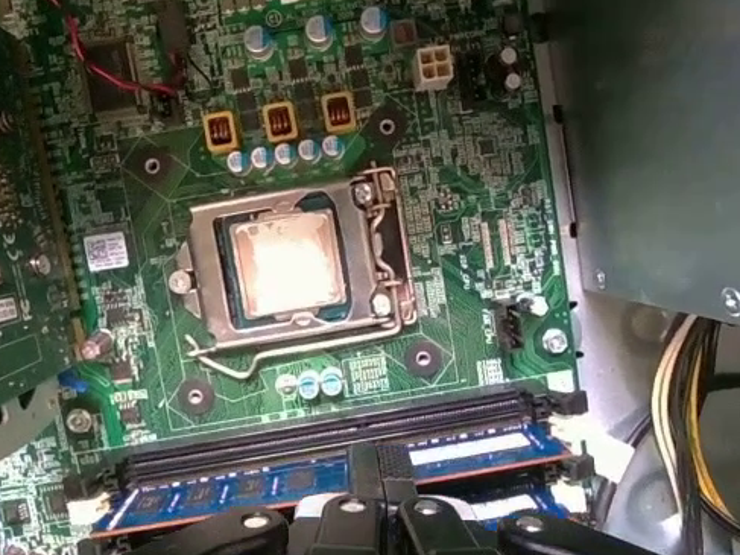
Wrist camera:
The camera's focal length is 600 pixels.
The image puts the point at (555,476) at a depth of 18.7 cm.
Checking the point at (673,37) against the point at (108,181), the farther from the camera turns out to be the point at (108,181).
Measured in 3D, the distance from the point at (108,181) to the point at (555,476) is 16.7 cm.
